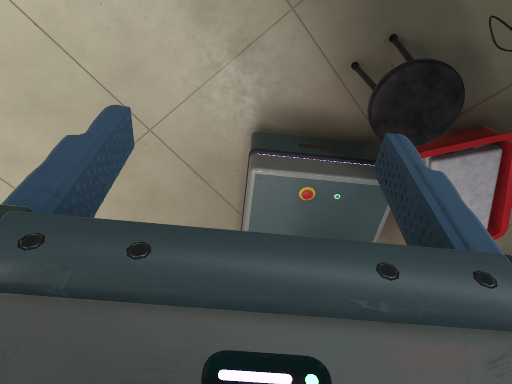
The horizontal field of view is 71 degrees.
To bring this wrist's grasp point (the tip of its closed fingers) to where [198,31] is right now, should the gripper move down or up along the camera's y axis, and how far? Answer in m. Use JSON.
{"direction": "up", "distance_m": 0.440}

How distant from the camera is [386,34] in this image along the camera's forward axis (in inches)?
40.76

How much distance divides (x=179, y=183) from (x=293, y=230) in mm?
488

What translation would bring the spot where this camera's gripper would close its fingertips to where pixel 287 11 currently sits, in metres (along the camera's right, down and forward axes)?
(0.087, -0.480, 0.842)

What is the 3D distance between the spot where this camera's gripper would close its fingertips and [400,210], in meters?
0.07

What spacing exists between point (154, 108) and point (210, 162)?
0.875 ft

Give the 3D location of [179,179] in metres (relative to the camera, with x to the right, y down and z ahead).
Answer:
(-0.287, -0.047, 1.350)

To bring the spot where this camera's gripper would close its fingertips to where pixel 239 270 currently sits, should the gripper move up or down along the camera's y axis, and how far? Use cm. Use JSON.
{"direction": "down", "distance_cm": 3.9}

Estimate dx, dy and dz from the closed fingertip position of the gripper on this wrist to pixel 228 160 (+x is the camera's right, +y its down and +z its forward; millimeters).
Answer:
(-100, -90, 1135)

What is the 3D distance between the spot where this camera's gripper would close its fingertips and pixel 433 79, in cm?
79.3

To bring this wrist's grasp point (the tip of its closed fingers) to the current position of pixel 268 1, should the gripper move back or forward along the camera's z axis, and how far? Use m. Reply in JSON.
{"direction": "forward", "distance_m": 0.828}

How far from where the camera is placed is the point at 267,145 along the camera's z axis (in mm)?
1119

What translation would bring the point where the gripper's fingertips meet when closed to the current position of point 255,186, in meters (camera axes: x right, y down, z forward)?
(-0.002, 0.008, 0.881)

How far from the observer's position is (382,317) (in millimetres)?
66

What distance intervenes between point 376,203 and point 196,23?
74.1 centimetres

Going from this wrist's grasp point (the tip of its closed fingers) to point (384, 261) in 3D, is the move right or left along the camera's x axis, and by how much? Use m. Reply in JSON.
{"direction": "right", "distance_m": 0.026}

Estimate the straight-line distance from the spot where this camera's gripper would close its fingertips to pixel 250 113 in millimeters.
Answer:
1052

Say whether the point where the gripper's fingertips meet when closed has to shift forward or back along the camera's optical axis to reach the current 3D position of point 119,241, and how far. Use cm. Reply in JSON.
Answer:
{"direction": "back", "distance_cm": 9.0}

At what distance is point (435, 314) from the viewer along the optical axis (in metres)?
0.07

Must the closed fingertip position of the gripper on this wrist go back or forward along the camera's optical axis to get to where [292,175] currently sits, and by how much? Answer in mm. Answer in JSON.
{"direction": "forward", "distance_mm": 858}
